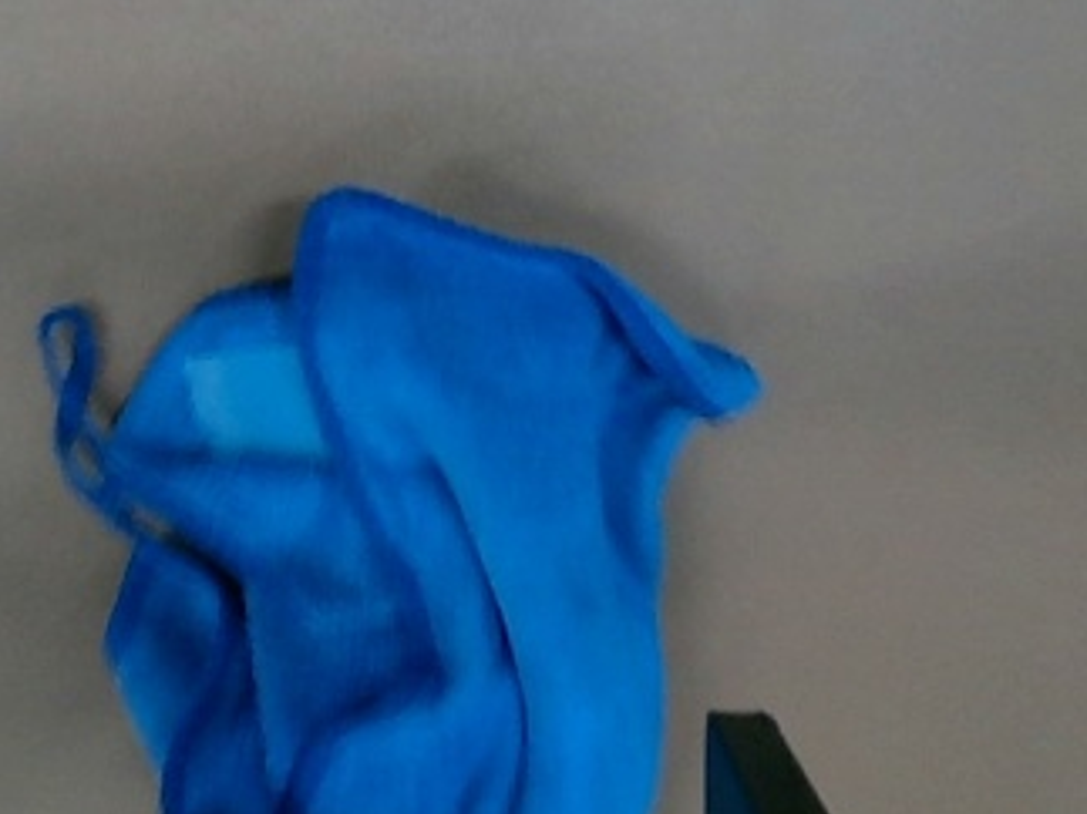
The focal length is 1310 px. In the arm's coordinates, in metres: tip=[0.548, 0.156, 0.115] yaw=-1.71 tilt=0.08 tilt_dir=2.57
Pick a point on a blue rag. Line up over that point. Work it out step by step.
Blue rag: at (405, 634)
Where the gripper would land: (364, 488)
Offset right in the image: about 0.008 m
Offset up in the image: about -0.033 m
Image right, in the arm's axes = (cos(yaw), sin(yaw)) = (cos(-1.71), sin(-1.71)) = (-0.139, -0.990)
Image up, in the arm's axes = (-sin(yaw), cos(yaw)) = (0.990, -0.139)
Move = offset right * image right + offset up * image up = 0.008 * (-0.139, -0.990) + (-0.033) * (0.990, -0.139) = (-0.034, -0.003) m
New position = tip + move = (0.548, 0.156) + (-0.034, -0.003) = (0.514, 0.153) m
Length of the move = sqrt((-0.034)^2 + (-0.003)^2) = 0.034 m
Lined up before the move (within 0.02 m)? 0.034 >= 0.02, so no
